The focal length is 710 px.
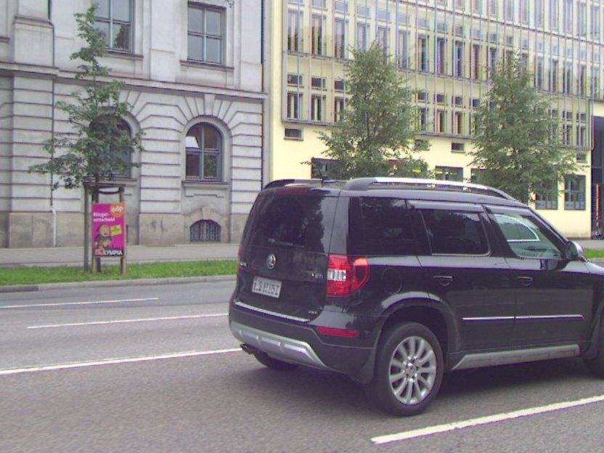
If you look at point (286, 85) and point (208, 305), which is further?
point (286, 85)

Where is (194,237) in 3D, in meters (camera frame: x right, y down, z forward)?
(-0.79, 0.08, 5.12)

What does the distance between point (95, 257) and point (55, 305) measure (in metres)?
6.52

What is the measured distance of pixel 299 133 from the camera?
101ft

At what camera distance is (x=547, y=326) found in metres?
6.24

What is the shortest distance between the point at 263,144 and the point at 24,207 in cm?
1051

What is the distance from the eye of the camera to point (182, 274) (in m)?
4.96

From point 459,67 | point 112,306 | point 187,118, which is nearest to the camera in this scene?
point 112,306

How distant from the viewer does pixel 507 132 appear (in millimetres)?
26051

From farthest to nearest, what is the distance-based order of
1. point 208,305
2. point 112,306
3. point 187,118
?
1. point 187,118
2. point 112,306
3. point 208,305

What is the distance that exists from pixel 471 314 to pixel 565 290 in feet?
4.38

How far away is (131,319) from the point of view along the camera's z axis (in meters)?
8.68

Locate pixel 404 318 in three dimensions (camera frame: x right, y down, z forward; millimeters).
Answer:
(723, 632, 5280)

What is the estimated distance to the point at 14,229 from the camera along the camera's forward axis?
2328 cm

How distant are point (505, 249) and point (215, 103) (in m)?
23.5

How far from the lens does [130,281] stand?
14.6 meters

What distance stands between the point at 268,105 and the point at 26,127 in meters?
10.3

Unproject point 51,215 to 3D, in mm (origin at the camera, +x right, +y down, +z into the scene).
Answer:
(-8807, -360, 24378)

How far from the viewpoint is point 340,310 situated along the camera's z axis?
514cm

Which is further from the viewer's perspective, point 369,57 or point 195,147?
point 195,147

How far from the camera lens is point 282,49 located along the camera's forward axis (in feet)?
98.2

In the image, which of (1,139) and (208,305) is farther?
(1,139)

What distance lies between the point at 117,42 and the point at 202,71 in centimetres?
406
